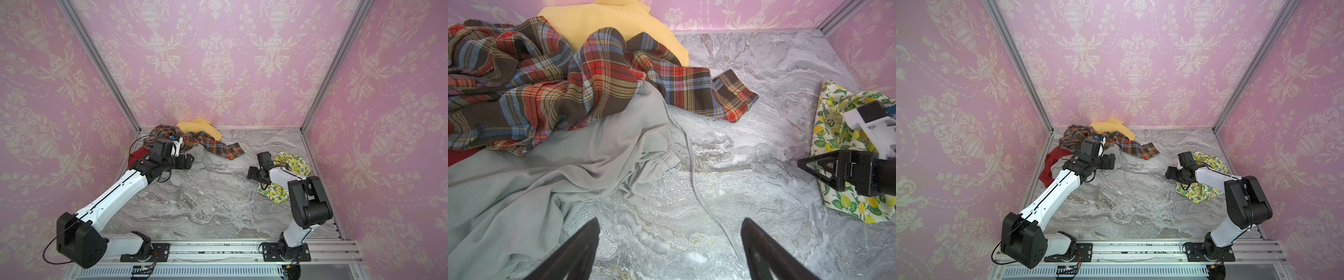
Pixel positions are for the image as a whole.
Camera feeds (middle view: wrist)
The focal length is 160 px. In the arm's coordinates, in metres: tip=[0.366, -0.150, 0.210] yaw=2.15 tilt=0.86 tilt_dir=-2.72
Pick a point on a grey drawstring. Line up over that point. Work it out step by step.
Grey drawstring: pixel (702, 202)
Spot straight below the gripper: (648, 213)
Error right in the picture: about 0.099 m
Error up in the picture: about 0.016 m
Picture right, in the arm's axes = (cos(yaw), sin(yaw)) = (cos(2.15), sin(2.15)) = (-0.547, 0.837)
Picture up, in the arm's axes = (-sin(yaw), cos(yaw)) = (-0.837, -0.547)
Move = error right * picture right + error up * picture up = 0.099 * (-0.547, 0.837) + 0.016 * (-0.837, -0.547) = (-0.068, 0.074) m
Target = tip + move = (0.366, -0.150) + (-0.068, 0.074) = (0.298, -0.076) m
Length of the move = sqrt((-0.068)^2 + 0.074^2) = 0.100 m
Lined up already (within 0.02 m)? 0.100 >= 0.02, so no
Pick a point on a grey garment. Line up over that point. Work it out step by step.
Grey garment: pixel (569, 169)
Spot straight below the gripper: (648, 213)
Error right in the picture: about -0.119 m
Error up in the picture: about 0.056 m
Picture right, in the arm's axes = (cos(yaw), sin(yaw)) = (cos(2.15), sin(2.15)) = (-0.547, 0.837)
Picture up, in the arm's axes = (-sin(yaw), cos(yaw)) = (-0.837, -0.547)
Move = error right * picture right + error up * picture up = -0.119 * (-0.547, 0.837) + 0.056 * (-0.837, -0.547) = (0.018, -0.130) m
Target = tip + move = (0.366, -0.150) + (0.018, -0.130) = (0.384, -0.280) m
Length of the move = sqrt(0.018^2 + (-0.130)^2) = 0.131 m
Lined up already (within 0.02 m)? 0.131 >= 0.02, so no
